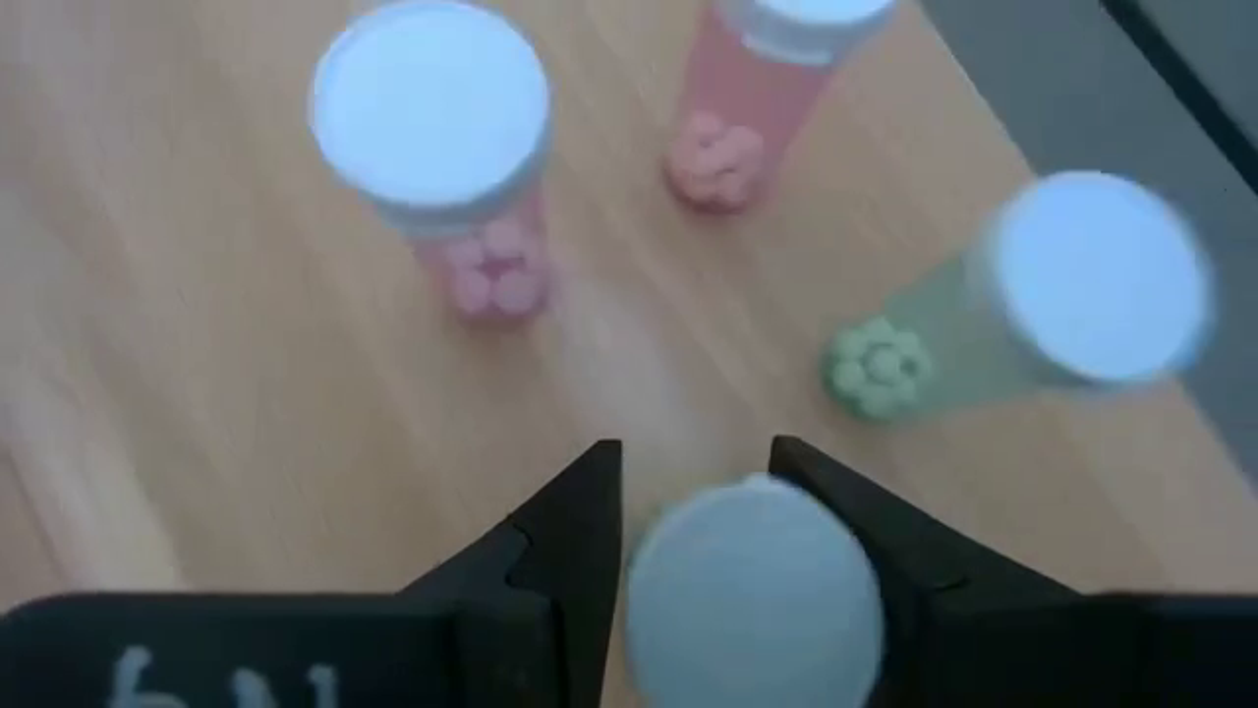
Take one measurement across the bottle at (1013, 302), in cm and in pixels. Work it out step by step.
True size: about 2.3 cm
Endpoints: (1001, 212), (1026, 393)
Size in pixels = sqrt((1026 - 1001)^2 + (393 - 212)^2) = 183 px
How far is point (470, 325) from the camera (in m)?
0.128
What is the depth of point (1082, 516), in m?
0.131
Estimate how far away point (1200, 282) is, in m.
0.074
